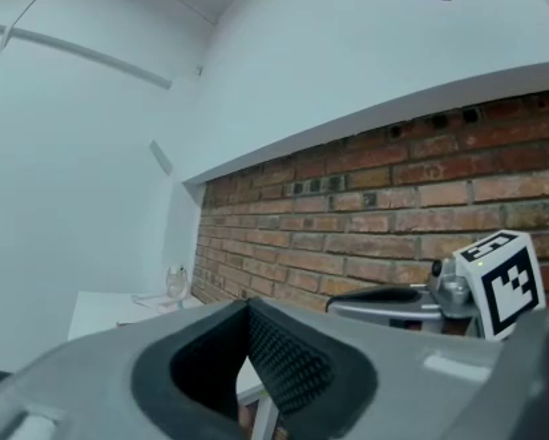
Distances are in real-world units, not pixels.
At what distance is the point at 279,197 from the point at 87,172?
1073mm

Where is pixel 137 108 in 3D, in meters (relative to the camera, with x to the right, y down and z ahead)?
(-0.877, -0.726, 1.005)

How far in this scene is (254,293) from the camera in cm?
74.6

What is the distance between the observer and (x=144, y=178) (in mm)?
1065

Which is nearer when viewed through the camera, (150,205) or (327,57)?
(327,57)

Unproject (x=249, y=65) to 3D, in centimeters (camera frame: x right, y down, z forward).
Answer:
(-10.0, -71.4, 77.4)

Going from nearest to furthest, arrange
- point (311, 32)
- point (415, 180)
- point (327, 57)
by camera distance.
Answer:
point (415, 180) → point (327, 57) → point (311, 32)

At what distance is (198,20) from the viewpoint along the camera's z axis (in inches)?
48.51

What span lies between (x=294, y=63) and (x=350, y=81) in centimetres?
26.7

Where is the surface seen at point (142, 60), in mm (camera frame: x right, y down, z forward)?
(-873, -1093, 947)

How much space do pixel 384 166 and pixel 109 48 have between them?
1.680 meters

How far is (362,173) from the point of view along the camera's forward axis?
53.4 centimetres

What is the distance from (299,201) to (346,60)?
0.441 metres

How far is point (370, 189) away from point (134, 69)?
1553 mm

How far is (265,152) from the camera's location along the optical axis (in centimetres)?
65.8

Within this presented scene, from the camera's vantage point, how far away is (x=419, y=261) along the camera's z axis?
41.0 centimetres

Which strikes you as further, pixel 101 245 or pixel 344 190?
pixel 101 245

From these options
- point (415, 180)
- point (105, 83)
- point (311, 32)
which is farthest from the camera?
point (105, 83)

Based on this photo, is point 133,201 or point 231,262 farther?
point 133,201

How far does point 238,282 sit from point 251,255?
0.138 metres

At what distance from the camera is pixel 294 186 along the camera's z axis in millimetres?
696

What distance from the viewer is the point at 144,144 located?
1.054 meters

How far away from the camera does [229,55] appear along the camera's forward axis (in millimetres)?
974
